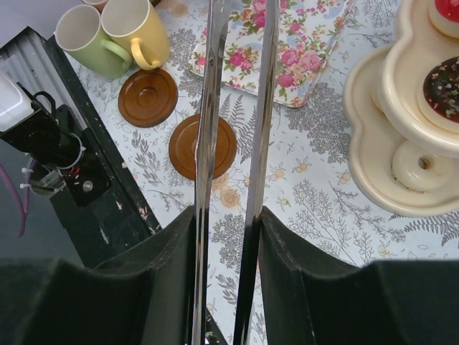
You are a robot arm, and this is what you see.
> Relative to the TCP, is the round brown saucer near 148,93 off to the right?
no
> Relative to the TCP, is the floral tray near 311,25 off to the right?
yes
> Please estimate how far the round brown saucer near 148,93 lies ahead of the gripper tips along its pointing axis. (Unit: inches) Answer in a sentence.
Along where the gripper points, the separation between its tips and the round brown saucer near 148,93 is 13.5 in.
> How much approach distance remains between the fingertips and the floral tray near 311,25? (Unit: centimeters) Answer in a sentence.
Projected onto the approach axis, the distance from the fingertips to the floral tray near 311,25 comes to 39.7 cm.
